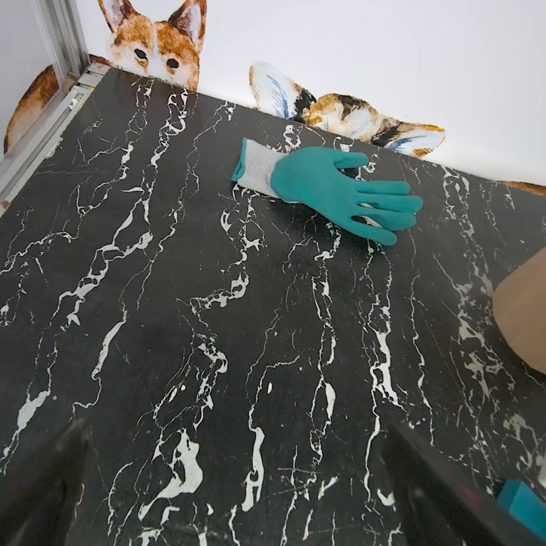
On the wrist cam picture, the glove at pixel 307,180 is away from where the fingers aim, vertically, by 0.5 in up.
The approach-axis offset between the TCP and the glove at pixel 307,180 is 11.5 in.
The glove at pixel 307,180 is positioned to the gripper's right.
